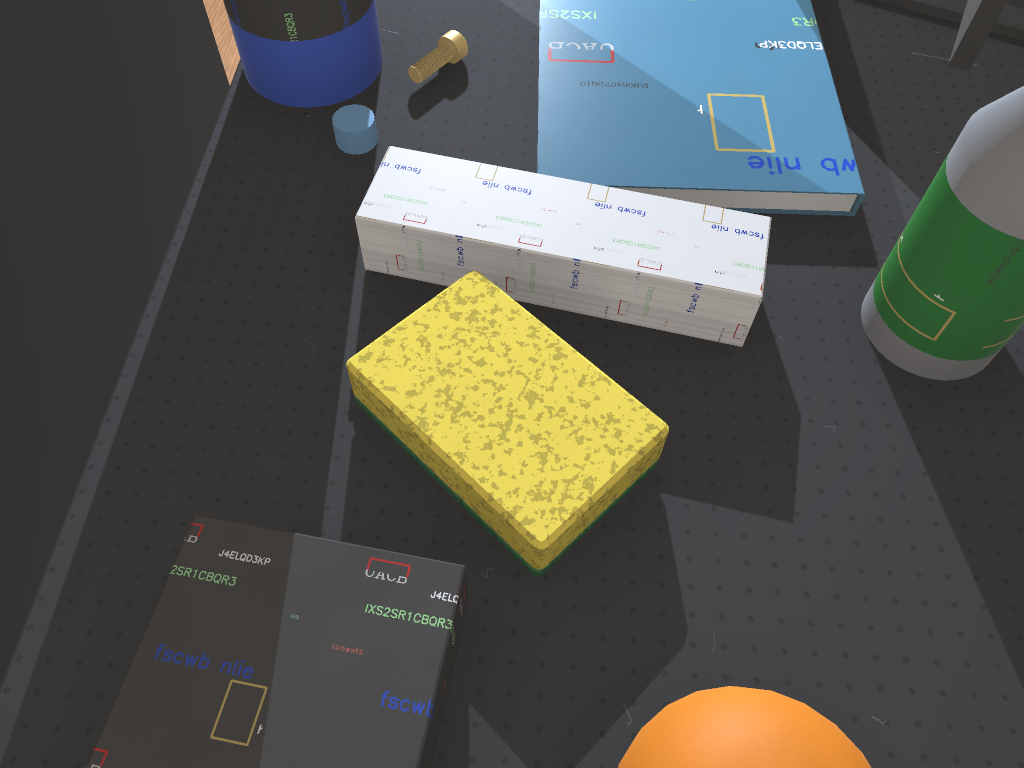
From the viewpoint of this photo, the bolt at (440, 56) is 45.8 cm away.
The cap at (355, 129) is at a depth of 42.0 cm.
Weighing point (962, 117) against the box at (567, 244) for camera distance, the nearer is the box at (567, 244).
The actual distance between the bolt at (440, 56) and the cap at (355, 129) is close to 7.4 cm.
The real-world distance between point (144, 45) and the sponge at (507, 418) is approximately 62.9 cm.
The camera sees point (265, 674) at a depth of 25.3 cm.
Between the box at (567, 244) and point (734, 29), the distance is 20.6 cm.
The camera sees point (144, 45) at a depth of 75.1 cm.
